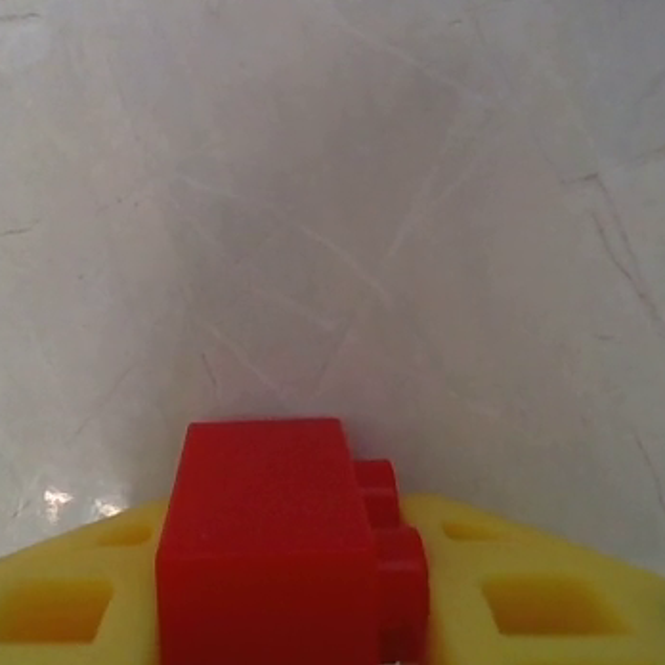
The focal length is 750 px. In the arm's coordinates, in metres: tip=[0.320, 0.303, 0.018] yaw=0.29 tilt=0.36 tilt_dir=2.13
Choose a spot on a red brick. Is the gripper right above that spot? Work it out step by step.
Red brick: pixel (283, 555)
Spot straight below the gripper: (295, 534)
Gap right in the picture ≈ 0.002 m
Gap up in the picture ≈ 0.012 m, ignoring height (the point only appears below the landing spot because of the viewpoint)
Picture right, in the arm's axes = (cos(yaw), sin(yaw)) = (cos(0.29), sin(0.29)) = (0.958, 0.286)
Picture up, in the arm's axes = (-sin(yaw), cos(yaw)) = (-0.286, 0.958)
Move = gap right × picture right + gap up × picture up = 0.002 × (0.958, 0.286) + 0.012 × (-0.286, 0.958) = (-0.002, 0.012) m
Target = tip + move = (0.320, 0.303) + (-0.002, 0.012) = (0.318, 0.315) m
Distance to move = √((-0.002)² + 0.012²) = 0.012 m
Lined up (within 0.02 m)? 0.012 < 0.02, so yes
